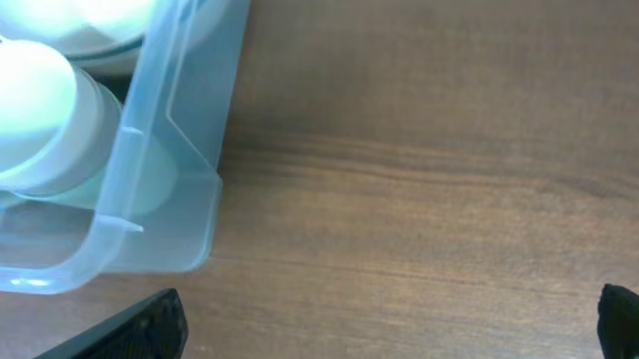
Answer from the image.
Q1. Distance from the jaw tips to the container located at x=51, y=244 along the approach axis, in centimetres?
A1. approximately 18.4 centimetres

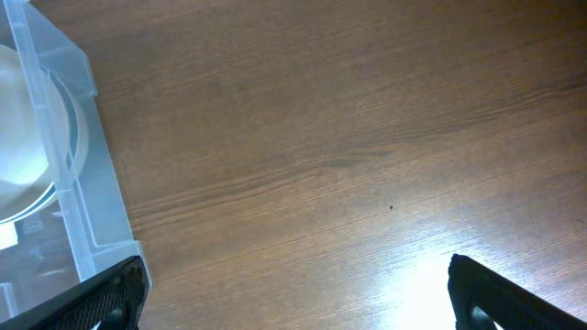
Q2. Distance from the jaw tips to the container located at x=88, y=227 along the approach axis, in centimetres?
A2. approximately 15.1 centimetres

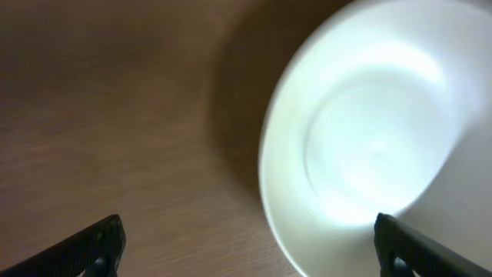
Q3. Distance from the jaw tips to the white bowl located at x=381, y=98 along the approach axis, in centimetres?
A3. approximately 11.9 centimetres

